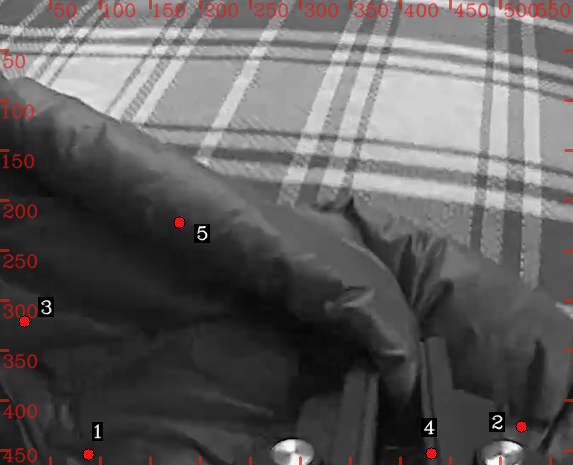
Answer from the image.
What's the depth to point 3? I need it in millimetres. About 146 mm
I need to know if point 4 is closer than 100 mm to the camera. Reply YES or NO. YES
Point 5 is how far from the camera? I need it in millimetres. About 125 mm
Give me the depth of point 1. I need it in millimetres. About 123 mm
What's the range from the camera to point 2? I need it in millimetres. About 112 mm
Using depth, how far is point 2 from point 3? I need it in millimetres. About 142 mm
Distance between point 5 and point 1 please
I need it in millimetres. About 66 mm
